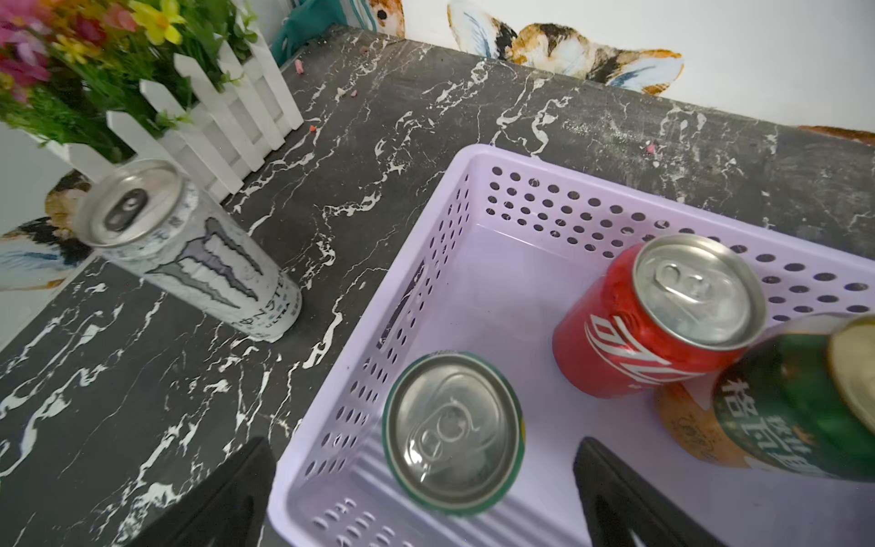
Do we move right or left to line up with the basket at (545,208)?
Right.
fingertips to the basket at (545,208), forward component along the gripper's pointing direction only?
0.189 m.
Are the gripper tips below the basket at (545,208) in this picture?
Yes.
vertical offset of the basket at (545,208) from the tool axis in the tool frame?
0.022 m up.
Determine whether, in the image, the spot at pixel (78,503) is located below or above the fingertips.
Below.
